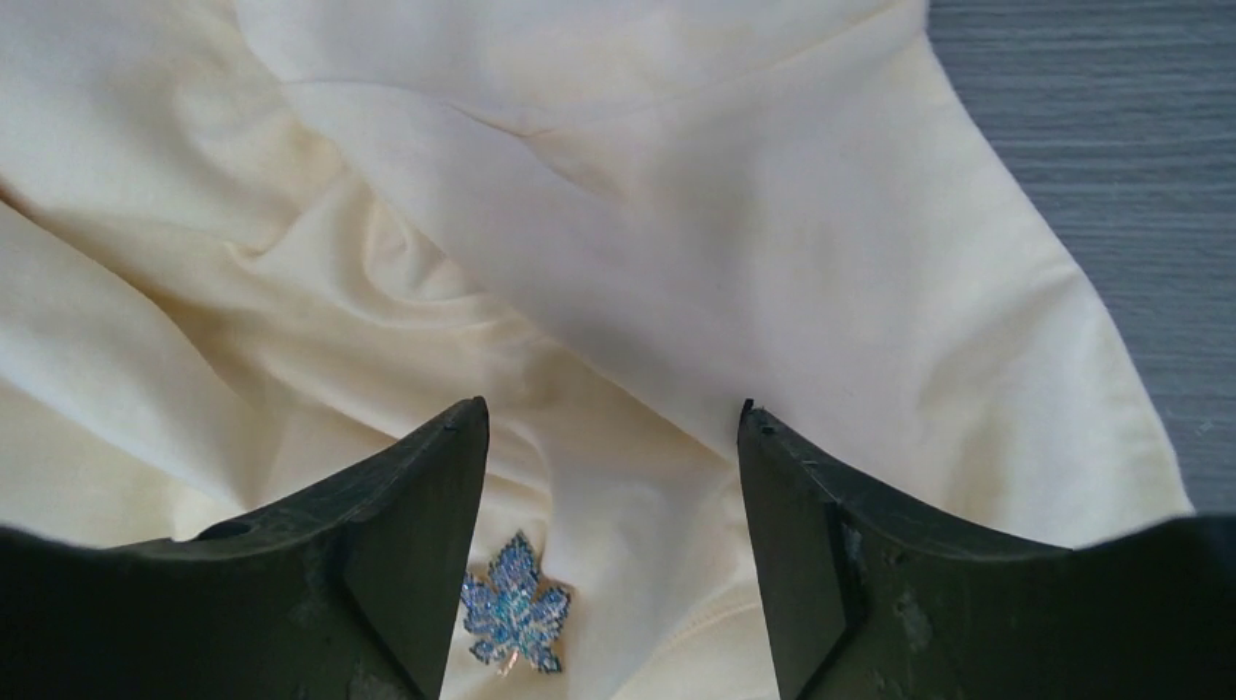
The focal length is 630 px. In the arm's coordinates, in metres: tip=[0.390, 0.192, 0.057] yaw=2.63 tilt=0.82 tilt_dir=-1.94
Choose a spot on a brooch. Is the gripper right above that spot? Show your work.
Brooch: at (515, 623)
Going straight down, the gripper lands at: (631, 399)
Gap right in the image ≈ -0.036 m
Gap up in the image ≈ -0.073 m
Image right, in the arm's axes = (cos(yaw), sin(yaw)) = (cos(2.63), sin(2.63)) = (-0.872, 0.490)
Image up, in the arm's axes = (-sin(yaw), cos(yaw)) = (-0.490, -0.872)
Move = gap right * image right + gap up * image up = -0.036 * (-0.872, 0.490) + (-0.073) * (-0.490, -0.872) = (0.067, 0.046) m
Target = tip + move = (0.390, 0.192) + (0.067, 0.046) = (0.457, 0.238) m
Distance to move = sqrt(0.067^2 + 0.046^2) = 0.081 m
Lined up (within 0.02 m)? 0.081 >= 0.02, so no
